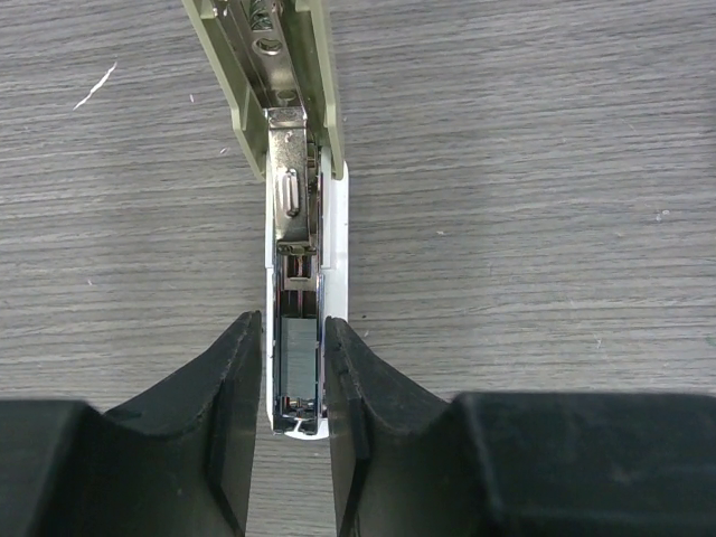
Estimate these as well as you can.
(1) Distance, please: fingertips to the stapler near (x=264, y=36). Use centimetres. Roughly is fine. Number only.
Solution: 8
